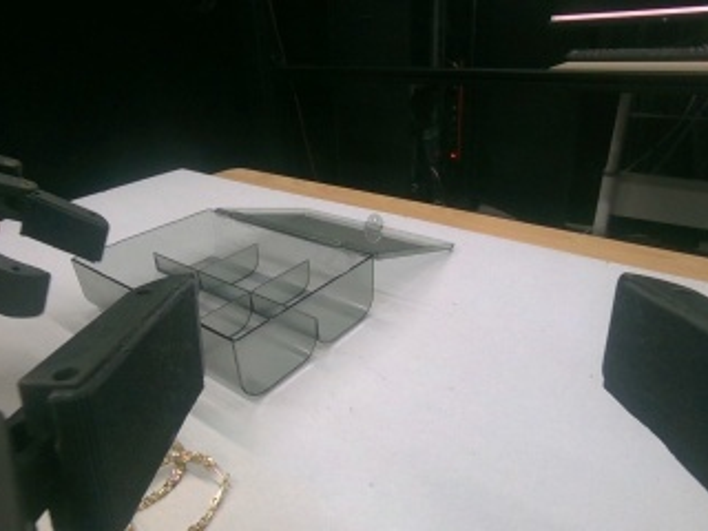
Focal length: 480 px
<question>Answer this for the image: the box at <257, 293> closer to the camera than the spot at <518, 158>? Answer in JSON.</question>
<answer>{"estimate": true}</answer>
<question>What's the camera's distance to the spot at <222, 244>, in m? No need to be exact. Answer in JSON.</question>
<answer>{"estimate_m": 0.43}</answer>
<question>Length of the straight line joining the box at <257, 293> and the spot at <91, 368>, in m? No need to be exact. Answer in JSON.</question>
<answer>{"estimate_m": 0.28}</answer>
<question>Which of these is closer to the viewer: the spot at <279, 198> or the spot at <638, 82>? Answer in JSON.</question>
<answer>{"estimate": "spot at <279, 198>"}</answer>
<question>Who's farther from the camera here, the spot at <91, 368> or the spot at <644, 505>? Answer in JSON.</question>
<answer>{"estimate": "spot at <644, 505>"}</answer>
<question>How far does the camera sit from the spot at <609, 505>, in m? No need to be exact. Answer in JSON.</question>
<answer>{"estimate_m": 0.20}</answer>
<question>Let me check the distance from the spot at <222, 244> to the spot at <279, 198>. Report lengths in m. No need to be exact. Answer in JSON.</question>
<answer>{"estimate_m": 0.18}</answer>
